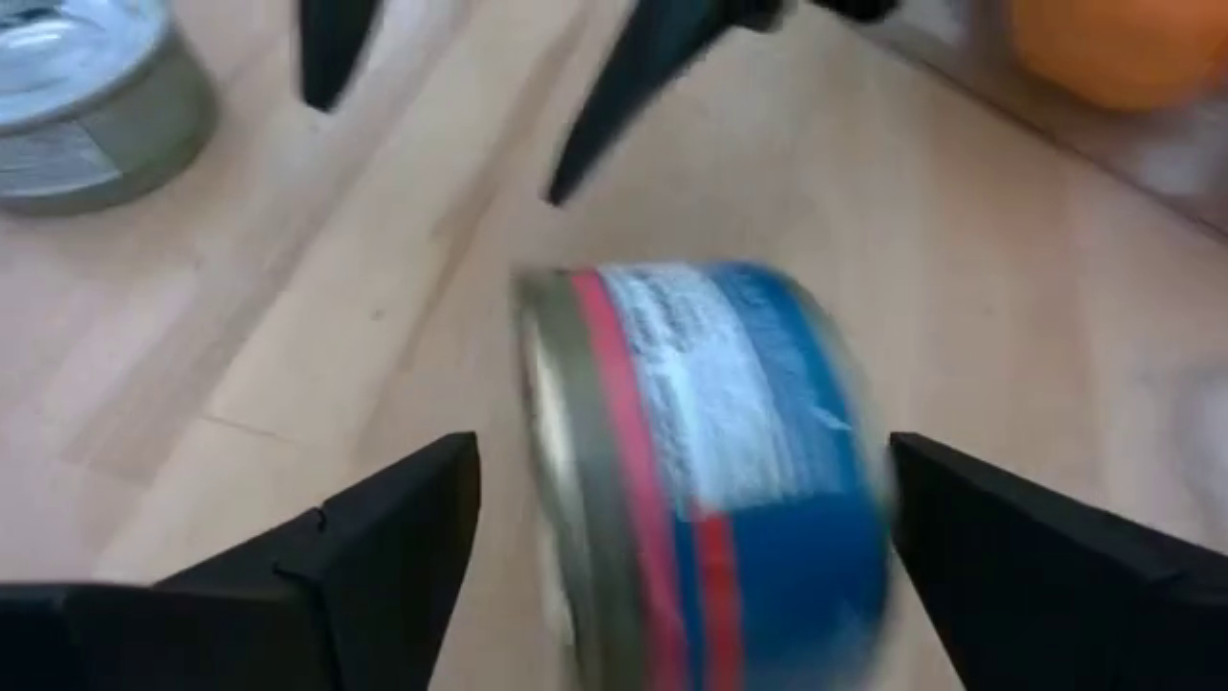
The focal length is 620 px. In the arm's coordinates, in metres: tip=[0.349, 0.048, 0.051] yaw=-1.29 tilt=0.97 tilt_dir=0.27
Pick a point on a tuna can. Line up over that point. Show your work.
Tuna can: at (710, 457)
Where the gripper would land: (676, 452)
Gap right in the image ≈ 0.001 m
Gap up in the image ≈ -0.014 m
Image right, in the arm's axes = (cos(yaw), sin(yaw)) = (cos(-1.29), sin(-1.29)) = (0.277, -0.961)
Image up, in the arm's axes = (-sin(yaw), cos(yaw)) = (0.961, 0.277)
Move = gap right * image right + gap up * image up = 0.001 * (0.277, -0.961) + (-0.014) * (0.961, 0.277) = (-0.013, -0.005) m
New position = tip + move = (0.349, 0.048) + (-0.013, -0.005) = (0.336, 0.043) m
Length of the move = sqrt((-0.013)^2 + (-0.005)^2) = 0.014 m
Lined up before the move (within 0.02 m)? 0.014 < 0.02, so yes
